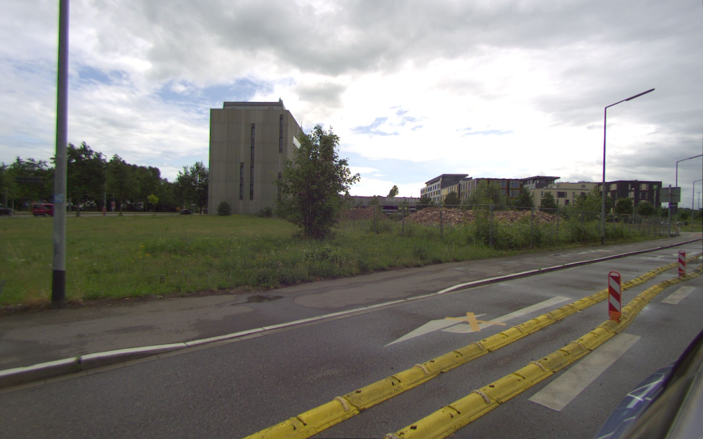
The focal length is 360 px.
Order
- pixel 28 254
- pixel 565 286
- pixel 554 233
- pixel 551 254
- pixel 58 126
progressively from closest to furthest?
pixel 58 126 → pixel 565 286 → pixel 28 254 → pixel 551 254 → pixel 554 233

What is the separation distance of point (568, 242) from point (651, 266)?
754 cm

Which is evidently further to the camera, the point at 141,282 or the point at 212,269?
the point at 212,269

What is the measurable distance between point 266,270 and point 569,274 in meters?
8.44

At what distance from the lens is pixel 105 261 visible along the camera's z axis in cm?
932

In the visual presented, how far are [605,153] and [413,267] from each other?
1926 cm

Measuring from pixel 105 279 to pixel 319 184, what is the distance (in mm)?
10338

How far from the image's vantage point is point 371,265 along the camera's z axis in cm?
941

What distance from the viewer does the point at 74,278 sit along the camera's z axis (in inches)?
269

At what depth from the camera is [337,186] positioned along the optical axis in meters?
16.4

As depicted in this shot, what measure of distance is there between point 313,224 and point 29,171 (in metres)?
84.9

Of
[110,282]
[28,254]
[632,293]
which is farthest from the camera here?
[28,254]

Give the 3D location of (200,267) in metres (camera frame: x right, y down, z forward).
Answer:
(-3.24, 1.12, 8.02)

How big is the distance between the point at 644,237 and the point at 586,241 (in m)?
12.3

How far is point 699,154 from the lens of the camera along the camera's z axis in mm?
40018

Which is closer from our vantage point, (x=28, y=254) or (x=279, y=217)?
(x=28, y=254)

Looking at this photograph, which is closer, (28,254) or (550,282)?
(550,282)

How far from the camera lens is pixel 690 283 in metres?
8.96

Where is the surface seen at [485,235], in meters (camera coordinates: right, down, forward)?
(5.71, 0.78, 14.95)

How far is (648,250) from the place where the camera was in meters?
19.5

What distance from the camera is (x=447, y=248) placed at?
1458 cm

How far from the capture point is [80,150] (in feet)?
169

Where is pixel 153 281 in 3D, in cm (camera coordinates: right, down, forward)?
(-368, 121, 692)
